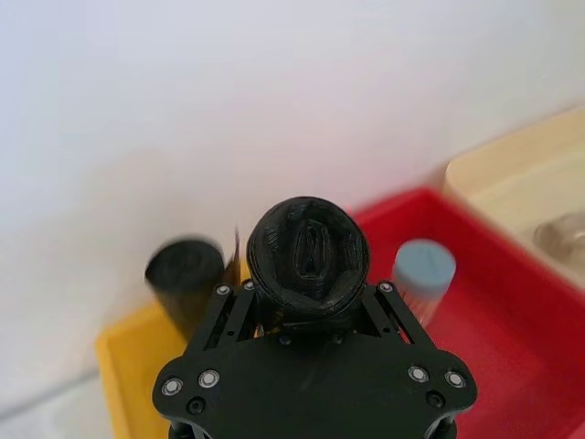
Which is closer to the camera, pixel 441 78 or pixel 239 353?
pixel 239 353

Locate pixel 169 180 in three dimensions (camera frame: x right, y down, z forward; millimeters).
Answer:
(-90, -30, 264)

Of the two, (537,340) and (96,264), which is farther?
(537,340)

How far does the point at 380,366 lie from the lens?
4.22 inches

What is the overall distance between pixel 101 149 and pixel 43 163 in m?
0.03

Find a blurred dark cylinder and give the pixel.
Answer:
(184, 275)

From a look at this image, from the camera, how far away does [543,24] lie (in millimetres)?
379

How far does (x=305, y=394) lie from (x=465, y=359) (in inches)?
11.80

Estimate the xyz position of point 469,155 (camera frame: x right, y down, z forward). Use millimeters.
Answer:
(222, -81, 447)

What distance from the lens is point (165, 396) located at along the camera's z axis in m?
0.10

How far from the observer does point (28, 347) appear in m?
0.28

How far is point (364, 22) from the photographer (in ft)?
0.91

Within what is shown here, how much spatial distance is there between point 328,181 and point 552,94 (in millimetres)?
352

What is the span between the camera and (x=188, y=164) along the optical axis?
26.4 centimetres

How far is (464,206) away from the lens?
39.2cm

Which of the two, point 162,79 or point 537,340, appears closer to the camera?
point 162,79

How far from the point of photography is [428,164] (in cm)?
41.5

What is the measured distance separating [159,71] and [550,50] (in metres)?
0.44
